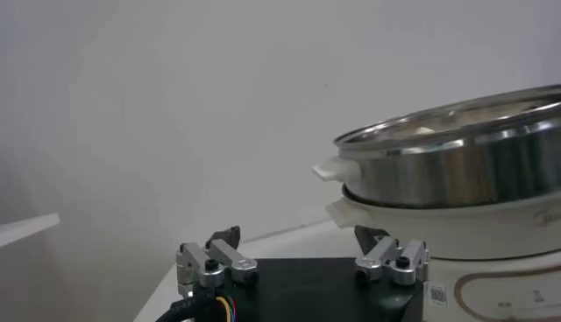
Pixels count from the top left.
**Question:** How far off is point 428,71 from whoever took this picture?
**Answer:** 0.679 metres

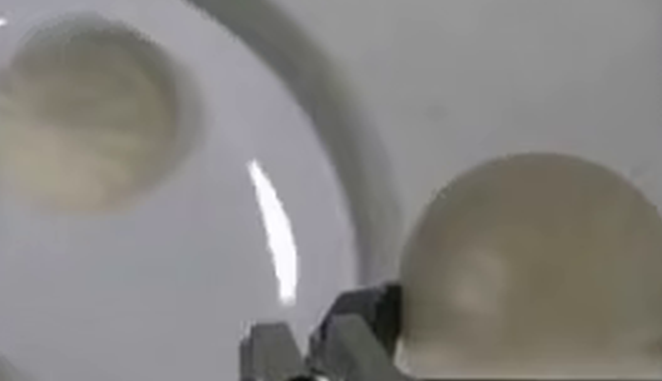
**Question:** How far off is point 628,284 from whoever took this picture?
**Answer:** 0.224 metres

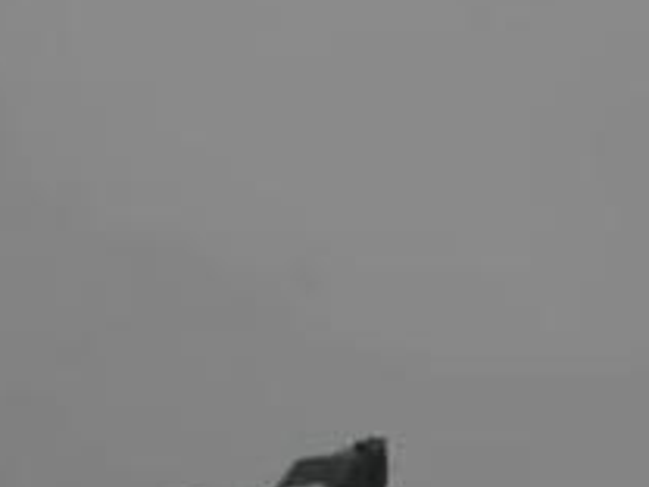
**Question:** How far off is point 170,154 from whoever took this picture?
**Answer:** 0.636 metres

